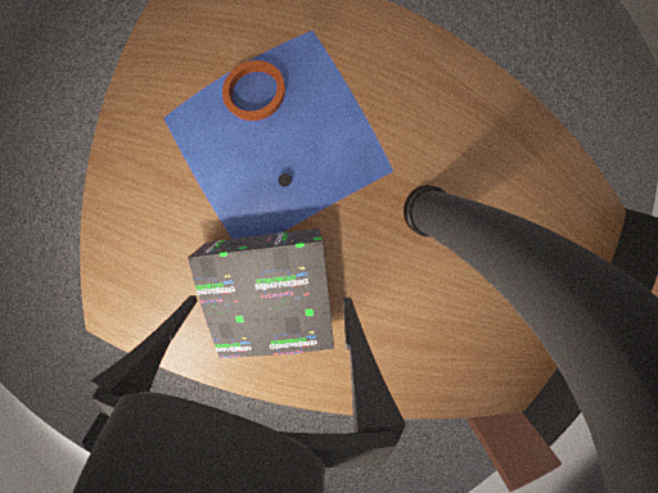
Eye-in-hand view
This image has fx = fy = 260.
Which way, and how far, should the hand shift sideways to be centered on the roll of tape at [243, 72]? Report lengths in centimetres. left by 10.1 cm
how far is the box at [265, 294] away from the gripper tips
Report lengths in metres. 0.237 m
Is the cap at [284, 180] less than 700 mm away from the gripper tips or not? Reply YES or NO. YES
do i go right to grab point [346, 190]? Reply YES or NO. YES
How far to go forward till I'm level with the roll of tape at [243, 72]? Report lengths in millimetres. 303 mm
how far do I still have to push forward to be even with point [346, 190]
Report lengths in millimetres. 303 mm
